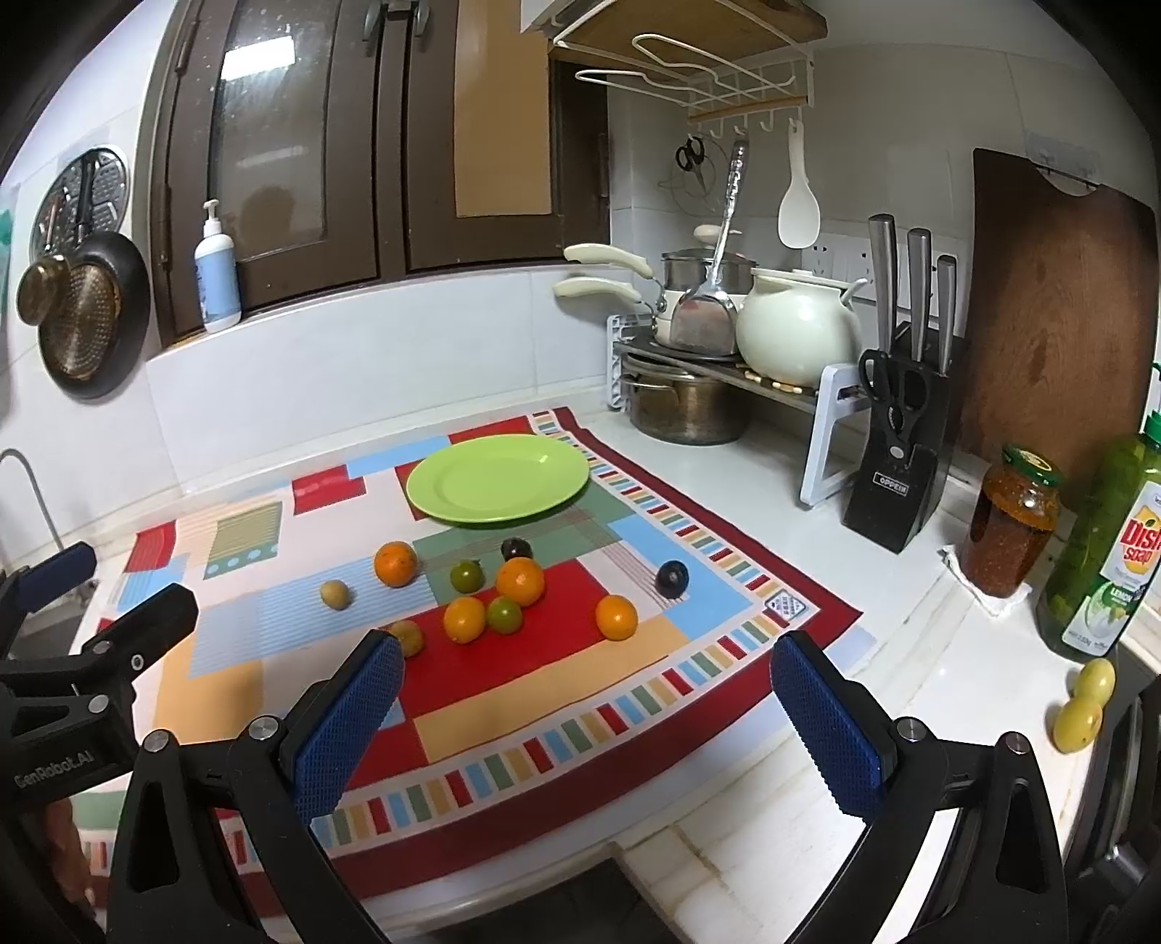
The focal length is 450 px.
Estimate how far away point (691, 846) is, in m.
0.181
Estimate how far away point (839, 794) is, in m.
0.063
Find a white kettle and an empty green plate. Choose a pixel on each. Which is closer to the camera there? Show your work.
White kettle: pixel (799, 335), depth ≈ 40.8 cm
Empty green plate: pixel (498, 478), depth ≈ 53.8 cm
Depths: 40.8 < 53.8
Closer to the camera: white kettle
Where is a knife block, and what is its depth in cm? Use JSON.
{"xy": [892, 508], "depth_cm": 38.4}
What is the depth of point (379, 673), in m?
0.091
